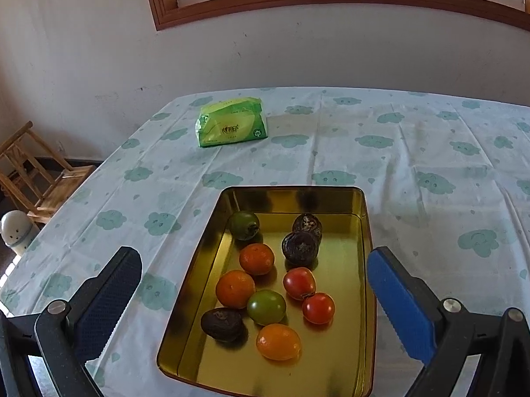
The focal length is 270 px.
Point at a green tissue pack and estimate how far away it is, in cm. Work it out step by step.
Pixel: (230, 121)
Edge pixels: (195, 126), (264, 116)
Size in the image = √((264 - 195)² + (126 - 116)²) = 70 px
Actual size ≈ 13.5 cm
Depth = focal length × actual size / size in the image = 270 × 13.5 / 70 = 52.1 cm
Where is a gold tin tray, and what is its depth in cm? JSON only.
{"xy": [332, 371], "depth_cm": 18.6}
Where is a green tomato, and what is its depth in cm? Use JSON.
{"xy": [266, 305], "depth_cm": 22.3}
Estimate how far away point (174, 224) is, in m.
0.37
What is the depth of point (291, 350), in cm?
19.3
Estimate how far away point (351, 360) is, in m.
0.19
